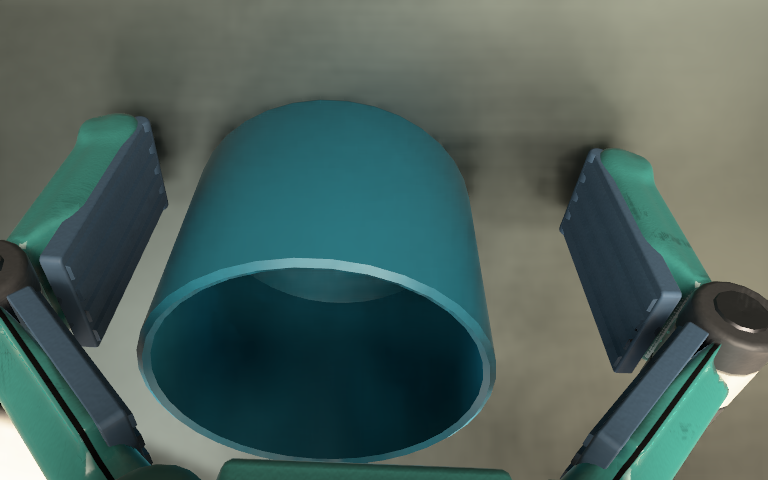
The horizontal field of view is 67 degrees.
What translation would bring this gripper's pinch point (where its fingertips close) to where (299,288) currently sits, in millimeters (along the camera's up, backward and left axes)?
(-29, -29, 21)

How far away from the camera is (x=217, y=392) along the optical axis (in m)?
0.13

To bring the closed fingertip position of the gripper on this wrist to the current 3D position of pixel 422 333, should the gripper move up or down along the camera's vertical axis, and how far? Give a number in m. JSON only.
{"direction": "down", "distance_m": 0.039}

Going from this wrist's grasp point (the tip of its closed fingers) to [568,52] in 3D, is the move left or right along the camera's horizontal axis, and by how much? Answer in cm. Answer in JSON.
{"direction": "right", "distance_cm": 4.1}

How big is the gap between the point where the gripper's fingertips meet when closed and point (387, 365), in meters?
0.05

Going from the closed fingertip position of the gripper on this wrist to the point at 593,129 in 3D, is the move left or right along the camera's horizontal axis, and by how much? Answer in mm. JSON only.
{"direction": "right", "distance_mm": 51}

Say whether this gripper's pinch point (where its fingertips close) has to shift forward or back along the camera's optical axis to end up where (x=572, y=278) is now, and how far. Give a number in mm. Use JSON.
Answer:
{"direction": "forward", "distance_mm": 29}

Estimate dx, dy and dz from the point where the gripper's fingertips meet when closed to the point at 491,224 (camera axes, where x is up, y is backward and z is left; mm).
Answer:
(-11, -15, -31)

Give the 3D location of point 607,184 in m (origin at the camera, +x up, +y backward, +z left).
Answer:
(0.012, -0.120, -0.047)

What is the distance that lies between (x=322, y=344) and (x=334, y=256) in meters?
0.07

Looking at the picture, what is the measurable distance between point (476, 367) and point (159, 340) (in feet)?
0.21

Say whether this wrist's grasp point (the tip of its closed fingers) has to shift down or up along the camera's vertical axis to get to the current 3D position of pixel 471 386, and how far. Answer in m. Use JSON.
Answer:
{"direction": "down", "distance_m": 0.046}

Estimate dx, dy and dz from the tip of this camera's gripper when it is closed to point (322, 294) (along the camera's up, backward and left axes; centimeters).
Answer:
(-3.1, -3.1, 1.5)

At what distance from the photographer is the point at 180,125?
13.0cm

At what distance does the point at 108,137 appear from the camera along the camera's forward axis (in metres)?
0.12

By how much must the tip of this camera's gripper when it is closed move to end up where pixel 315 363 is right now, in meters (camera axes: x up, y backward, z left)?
(-0.048, -0.016, 0.015)

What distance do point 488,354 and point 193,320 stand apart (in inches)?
2.67

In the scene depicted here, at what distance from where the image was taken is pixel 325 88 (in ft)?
0.41

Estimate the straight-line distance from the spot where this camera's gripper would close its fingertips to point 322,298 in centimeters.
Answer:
4.8

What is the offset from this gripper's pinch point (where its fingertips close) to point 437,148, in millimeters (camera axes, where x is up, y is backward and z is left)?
(5, 7, -15)
